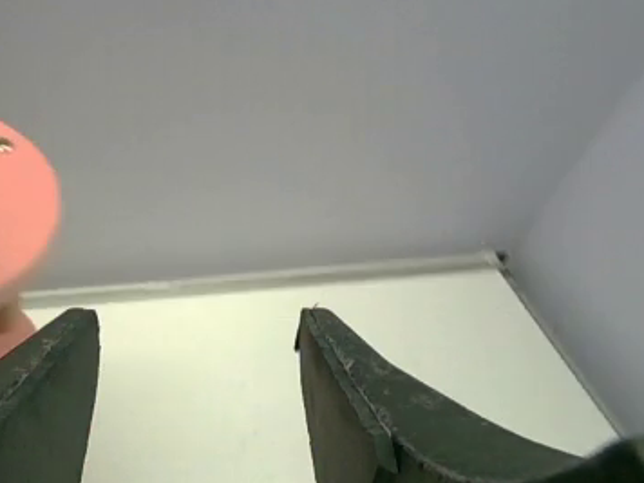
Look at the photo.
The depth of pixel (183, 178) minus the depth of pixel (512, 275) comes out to -34 cm.
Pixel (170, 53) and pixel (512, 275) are 66 cm apart.
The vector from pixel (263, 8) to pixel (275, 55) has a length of 6 cm.
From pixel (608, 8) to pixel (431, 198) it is 29 cm.
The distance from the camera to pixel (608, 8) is 81 cm.
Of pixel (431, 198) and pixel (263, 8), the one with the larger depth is pixel (431, 198).
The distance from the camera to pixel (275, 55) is 68 cm.
